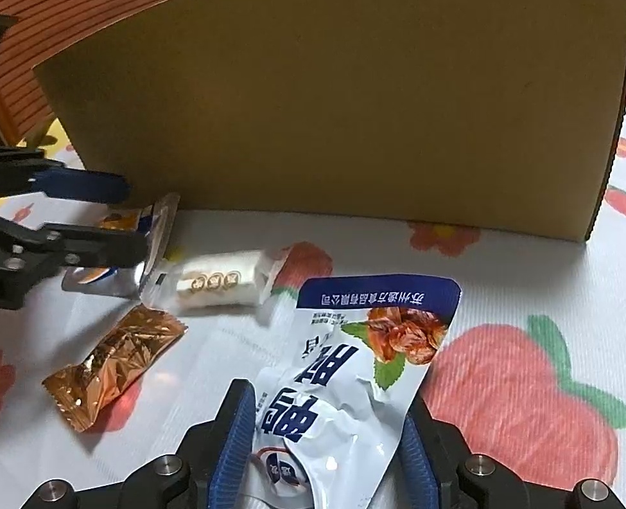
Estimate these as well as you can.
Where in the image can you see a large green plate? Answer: There isn't a large green plate in this view.
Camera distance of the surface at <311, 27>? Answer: It's about 129 mm away.
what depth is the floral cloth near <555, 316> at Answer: Maybe 130 mm.
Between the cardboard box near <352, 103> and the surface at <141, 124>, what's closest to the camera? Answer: The cardboard box near <352, 103> is the nearer one.
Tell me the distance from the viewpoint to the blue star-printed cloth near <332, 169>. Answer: No blue star-printed cloth in view, so I can't say.
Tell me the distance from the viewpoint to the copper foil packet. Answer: About 140 mm from the camera.
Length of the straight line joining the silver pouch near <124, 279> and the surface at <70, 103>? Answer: Roughly 117 mm.
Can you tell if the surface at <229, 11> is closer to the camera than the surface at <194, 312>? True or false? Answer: True.
